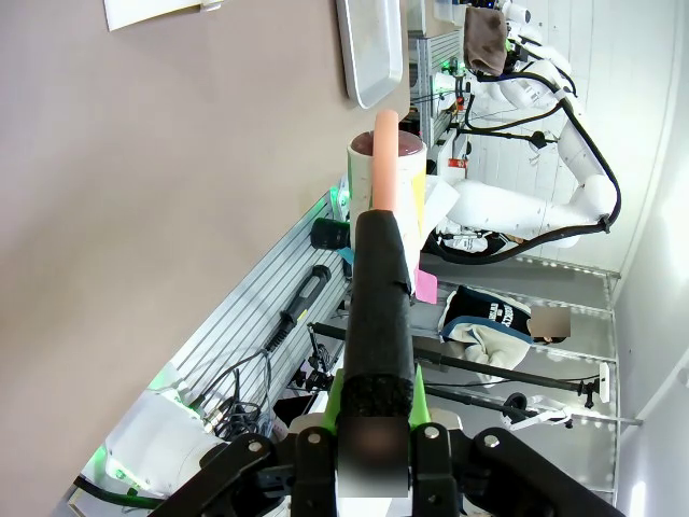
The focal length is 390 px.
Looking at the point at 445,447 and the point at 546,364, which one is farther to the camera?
the point at 546,364

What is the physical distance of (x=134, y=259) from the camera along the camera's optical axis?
0.34 m

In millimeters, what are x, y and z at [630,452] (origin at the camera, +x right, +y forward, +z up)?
(2230, 2214, -1479)

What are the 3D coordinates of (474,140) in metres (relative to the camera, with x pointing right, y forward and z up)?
(1.273, 3.606, 1.228)

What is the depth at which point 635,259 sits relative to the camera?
321.9 centimetres

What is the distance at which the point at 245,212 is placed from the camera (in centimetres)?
49.1

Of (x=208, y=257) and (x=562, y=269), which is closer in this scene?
(x=208, y=257)

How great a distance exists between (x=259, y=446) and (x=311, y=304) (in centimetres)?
88.4

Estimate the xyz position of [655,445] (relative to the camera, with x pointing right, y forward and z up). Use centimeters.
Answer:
(219.9, 191.9, -128.8)

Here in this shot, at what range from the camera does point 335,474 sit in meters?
0.09

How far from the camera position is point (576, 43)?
2.59 meters

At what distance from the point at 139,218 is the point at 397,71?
2.409 ft

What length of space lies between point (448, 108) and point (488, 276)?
2441 millimetres

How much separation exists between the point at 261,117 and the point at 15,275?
1.148ft

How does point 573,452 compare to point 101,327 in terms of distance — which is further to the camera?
point 573,452

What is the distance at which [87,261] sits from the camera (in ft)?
0.95

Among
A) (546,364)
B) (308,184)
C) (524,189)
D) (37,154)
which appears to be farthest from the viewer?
(524,189)

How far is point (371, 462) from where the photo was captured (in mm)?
95

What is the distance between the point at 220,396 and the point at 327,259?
47.4 cm

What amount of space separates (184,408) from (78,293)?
1.018 feet

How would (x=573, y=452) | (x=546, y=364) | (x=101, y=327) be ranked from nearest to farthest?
(x=101, y=327) → (x=573, y=452) → (x=546, y=364)

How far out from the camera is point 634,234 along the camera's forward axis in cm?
327.0

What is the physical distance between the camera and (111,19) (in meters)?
0.24
